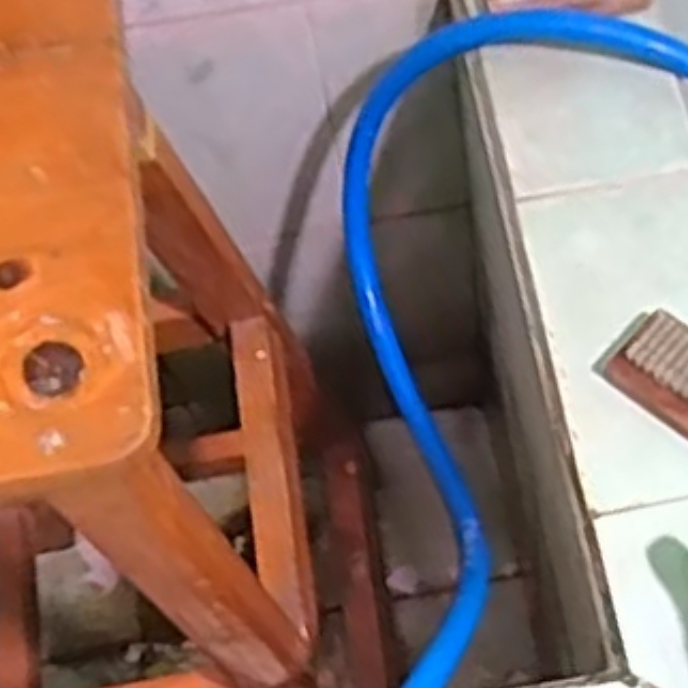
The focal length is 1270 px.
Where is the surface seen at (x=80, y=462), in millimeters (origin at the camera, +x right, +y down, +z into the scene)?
(-98, 45, 488)

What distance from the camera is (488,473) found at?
1.307 metres

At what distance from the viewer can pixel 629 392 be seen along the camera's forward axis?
66.7 cm

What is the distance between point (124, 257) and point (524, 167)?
311 millimetres

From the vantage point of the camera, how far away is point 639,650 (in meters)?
0.606

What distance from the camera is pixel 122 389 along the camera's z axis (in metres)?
0.495

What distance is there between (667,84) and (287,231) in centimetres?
36.8

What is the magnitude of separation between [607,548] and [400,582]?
0.657 meters

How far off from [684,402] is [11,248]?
33.7cm

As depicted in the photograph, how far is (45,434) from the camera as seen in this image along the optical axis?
19.31 inches

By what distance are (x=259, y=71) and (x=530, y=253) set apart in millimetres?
285

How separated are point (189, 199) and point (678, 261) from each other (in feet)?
0.954

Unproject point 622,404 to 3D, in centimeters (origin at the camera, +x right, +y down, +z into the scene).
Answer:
(15.1, 3.3, 67.7)

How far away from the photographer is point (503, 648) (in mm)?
1273

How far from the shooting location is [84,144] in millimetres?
556

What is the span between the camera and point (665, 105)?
772 mm

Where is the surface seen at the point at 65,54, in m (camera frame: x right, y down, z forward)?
(-0.117, -0.121, 0.579)

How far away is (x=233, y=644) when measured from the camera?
27.71 inches
